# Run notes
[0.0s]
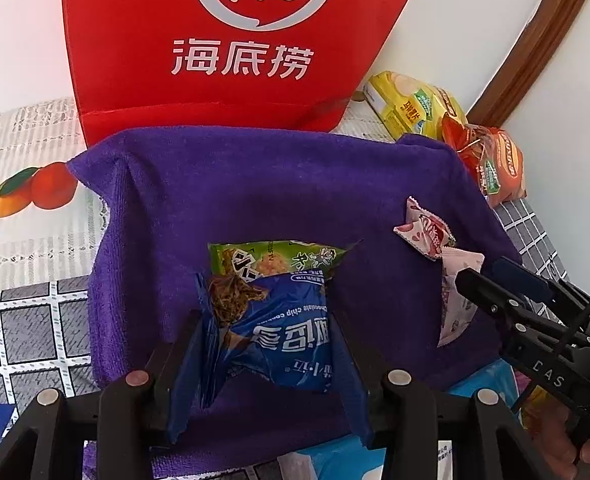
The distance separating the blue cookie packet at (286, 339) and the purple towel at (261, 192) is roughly 146 mm.
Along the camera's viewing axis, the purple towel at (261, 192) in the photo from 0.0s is 231 mm out.
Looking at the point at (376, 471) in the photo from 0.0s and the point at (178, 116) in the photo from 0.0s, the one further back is the point at (178, 116) in the photo from 0.0s.
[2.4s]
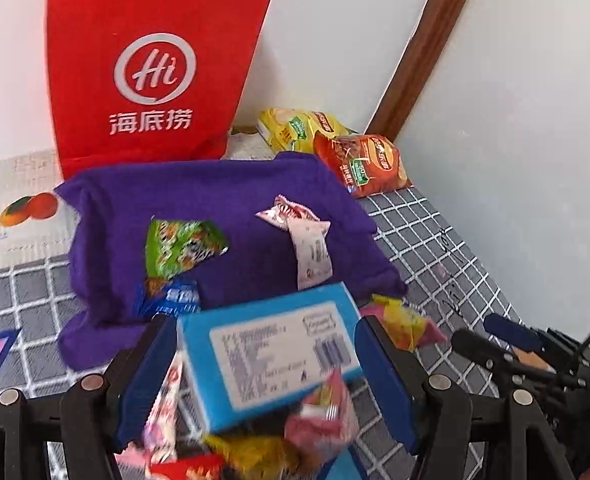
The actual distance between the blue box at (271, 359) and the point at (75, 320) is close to 156 mm.
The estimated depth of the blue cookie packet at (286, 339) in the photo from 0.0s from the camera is 106 mm.
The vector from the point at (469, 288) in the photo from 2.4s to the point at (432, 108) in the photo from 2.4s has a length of 433 mm.
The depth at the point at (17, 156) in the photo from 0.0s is 179 mm.
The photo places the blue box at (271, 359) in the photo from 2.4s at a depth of 220 mm.
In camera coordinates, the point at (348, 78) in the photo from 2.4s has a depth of 595 mm.
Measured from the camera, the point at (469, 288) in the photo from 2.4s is 458 mm away.
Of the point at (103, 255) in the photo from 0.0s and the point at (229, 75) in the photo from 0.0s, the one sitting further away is the point at (229, 75) in the photo from 0.0s.
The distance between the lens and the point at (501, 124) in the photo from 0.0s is 544 mm.
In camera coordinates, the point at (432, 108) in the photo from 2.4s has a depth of 646 mm.
